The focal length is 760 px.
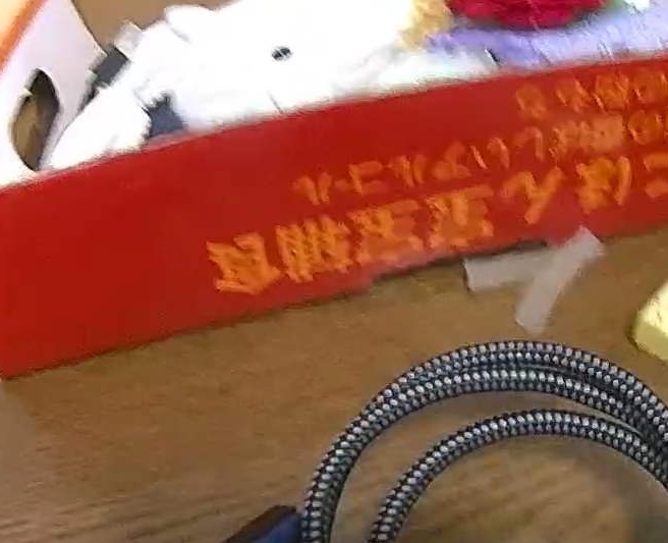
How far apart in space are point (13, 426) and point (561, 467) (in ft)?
0.557

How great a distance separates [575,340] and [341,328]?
0.232 ft

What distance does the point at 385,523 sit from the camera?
0.160 metres

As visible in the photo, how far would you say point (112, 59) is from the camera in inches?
11.67

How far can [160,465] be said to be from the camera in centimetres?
20.7

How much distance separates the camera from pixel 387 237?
22.8 cm

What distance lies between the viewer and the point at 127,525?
0.194m

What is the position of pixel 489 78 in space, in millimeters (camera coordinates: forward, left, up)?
(195, -40, 51)

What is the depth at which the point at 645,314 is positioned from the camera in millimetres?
200

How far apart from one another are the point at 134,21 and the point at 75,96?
6.8 centimetres

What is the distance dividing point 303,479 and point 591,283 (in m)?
0.107

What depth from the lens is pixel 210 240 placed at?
218 millimetres

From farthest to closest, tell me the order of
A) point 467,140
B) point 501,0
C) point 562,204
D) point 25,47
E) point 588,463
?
point 25,47 → point 501,0 → point 562,204 → point 467,140 → point 588,463

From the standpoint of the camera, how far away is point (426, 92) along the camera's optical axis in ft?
0.640

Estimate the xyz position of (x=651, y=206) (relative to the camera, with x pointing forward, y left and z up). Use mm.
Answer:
(233, -102, 23)

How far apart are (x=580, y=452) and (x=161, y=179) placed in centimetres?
13.2

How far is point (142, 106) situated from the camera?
0.278 meters

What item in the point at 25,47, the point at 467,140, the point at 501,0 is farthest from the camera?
the point at 25,47

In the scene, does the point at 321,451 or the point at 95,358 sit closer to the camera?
the point at 321,451

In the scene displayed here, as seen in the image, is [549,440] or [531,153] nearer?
[549,440]

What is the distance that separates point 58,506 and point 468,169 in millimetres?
152

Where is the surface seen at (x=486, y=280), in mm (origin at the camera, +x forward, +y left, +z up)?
(231, -47, -3)
